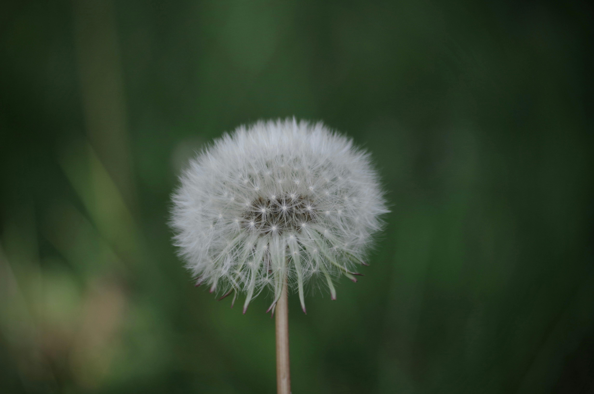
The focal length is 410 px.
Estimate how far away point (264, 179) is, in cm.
7.8
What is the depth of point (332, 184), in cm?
8.1
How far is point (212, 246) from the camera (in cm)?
8.2
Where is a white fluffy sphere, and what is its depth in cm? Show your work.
Location: (276, 208)
Edges: (174, 231), (379, 186)
Span in the image = sqrt((379 - 174)**2 + (231 - 186)**2) = 210 px
True span ~ 4.1 cm
Depth = focal length * true span / span in the image = 410 * 4.1 / 210 = 8.0 cm
